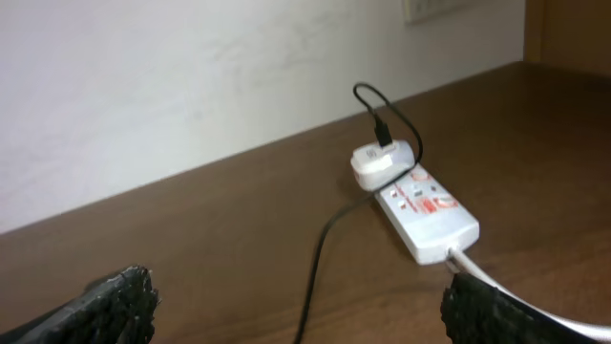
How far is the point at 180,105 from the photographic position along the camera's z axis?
56.3cm

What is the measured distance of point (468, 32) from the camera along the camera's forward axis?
590mm

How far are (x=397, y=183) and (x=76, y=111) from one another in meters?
0.55

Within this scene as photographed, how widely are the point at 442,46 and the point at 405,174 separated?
377mm

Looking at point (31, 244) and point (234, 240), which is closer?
point (234, 240)

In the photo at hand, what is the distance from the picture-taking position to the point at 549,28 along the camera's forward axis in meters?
0.54

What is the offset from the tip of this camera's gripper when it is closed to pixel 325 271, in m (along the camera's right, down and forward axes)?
(0.023, 0.066, 0.215)

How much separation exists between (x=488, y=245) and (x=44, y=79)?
2.213 feet

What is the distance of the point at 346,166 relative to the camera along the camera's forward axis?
18.35 inches

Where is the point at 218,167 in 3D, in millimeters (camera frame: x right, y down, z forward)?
(-163, -7, 597)

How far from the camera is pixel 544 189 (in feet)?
1.04

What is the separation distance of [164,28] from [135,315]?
53.0 cm

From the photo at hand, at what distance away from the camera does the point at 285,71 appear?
567mm

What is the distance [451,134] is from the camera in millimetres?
462

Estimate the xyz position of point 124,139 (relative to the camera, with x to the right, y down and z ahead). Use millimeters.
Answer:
(-331, -60, 573)

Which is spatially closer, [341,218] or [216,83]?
[341,218]

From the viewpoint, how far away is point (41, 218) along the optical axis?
2.021 feet

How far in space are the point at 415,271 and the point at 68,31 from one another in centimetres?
59.9

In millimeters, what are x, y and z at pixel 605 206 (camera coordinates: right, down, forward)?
(276, 32, 280)

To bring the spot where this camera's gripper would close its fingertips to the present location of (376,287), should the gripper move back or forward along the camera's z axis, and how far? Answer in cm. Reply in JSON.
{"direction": "forward", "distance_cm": 18.4}

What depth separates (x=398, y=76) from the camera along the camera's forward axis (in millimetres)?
608

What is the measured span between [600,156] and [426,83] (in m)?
0.34

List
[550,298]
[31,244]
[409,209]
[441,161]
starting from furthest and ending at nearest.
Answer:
[31,244], [441,161], [409,209], [550,298]

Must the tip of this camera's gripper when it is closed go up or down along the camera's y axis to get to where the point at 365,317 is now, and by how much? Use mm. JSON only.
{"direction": "down", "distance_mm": 87}

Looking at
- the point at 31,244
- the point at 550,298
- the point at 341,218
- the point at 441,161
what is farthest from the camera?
the point at 31,244

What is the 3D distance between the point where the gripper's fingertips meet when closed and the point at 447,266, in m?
0.23

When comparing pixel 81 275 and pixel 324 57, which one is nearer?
pixel 81 275
